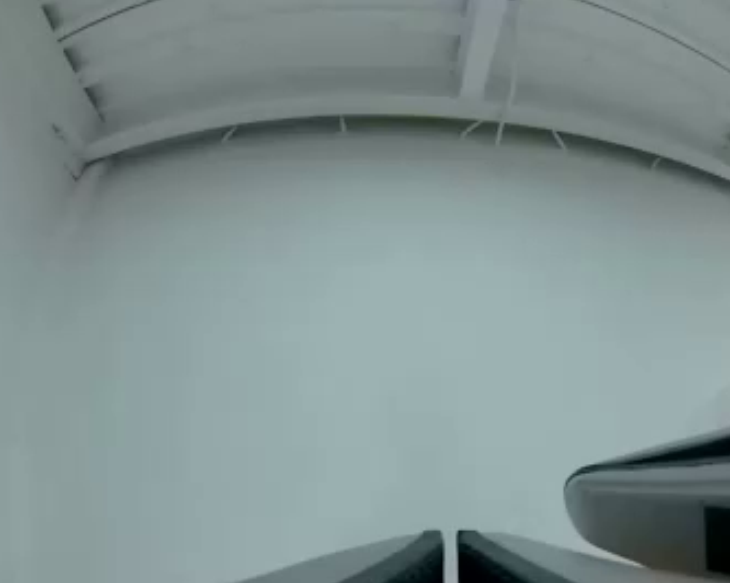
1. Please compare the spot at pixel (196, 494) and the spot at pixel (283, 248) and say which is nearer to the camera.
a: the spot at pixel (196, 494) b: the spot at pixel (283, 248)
a
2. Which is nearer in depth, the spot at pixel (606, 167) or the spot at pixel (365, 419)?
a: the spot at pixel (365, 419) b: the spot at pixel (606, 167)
a
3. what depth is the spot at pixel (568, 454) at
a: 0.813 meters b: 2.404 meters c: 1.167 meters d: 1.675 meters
a
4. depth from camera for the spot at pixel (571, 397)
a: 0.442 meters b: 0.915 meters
b
